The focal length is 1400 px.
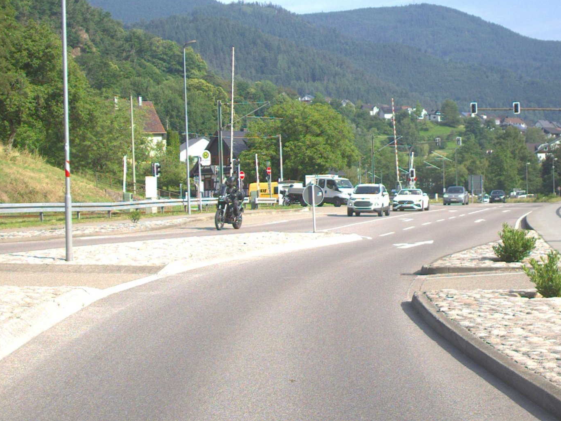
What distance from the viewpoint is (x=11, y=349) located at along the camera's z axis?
1246 cm

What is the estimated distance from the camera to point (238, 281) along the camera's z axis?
2577cm

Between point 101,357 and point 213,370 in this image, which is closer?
point 213,370

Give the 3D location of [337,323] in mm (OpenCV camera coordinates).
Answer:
(676, 1341, 16689)

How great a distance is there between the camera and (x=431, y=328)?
15810 millimetres

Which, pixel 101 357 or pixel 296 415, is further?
pixel 101 357

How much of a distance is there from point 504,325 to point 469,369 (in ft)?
9.53

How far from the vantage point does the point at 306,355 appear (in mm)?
12922

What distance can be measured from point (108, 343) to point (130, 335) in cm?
95

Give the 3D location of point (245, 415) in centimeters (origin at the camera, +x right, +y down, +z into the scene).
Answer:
(-23, 134, 924)

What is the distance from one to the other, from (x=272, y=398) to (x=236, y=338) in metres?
4.69

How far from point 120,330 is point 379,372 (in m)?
4.59

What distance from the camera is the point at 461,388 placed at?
1065cm

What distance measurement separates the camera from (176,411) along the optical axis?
9.46 metres

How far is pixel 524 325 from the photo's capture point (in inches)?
573

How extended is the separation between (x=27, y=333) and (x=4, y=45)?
63.7m

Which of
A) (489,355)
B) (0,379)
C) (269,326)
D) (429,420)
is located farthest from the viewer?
(269,326)

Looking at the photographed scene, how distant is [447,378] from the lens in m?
11.3

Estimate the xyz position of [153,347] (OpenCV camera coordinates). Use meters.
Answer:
(-1.24, 1.33, 13.64)

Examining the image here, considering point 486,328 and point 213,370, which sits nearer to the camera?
point 213,370

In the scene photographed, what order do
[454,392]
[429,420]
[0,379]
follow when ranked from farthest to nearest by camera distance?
[0,379] → [454,392] → [429,420]

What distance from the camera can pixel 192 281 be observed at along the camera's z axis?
79.2ft

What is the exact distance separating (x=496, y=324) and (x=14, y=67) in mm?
64709
